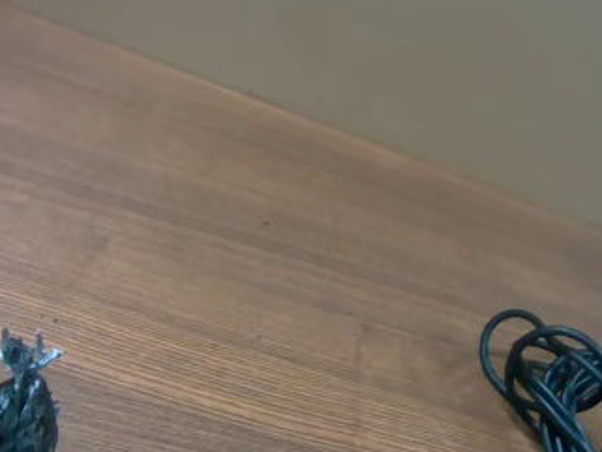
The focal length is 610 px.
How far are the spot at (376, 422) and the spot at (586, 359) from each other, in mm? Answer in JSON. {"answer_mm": 137}
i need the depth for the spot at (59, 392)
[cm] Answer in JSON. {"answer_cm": 28.2}
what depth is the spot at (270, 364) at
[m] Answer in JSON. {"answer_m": 0.335}
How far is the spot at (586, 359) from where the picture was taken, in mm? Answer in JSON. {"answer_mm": 356}
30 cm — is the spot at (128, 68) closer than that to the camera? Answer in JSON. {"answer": false}
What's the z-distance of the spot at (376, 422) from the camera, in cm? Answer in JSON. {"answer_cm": 32.7}
